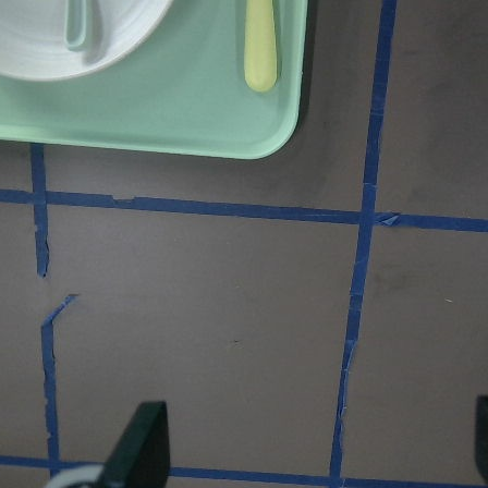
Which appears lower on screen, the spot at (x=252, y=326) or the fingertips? the fingertips
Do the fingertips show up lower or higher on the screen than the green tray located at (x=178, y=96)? lower
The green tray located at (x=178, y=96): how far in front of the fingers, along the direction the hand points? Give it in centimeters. 20.9 cm
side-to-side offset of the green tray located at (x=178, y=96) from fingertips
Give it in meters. 0.086 m to the left
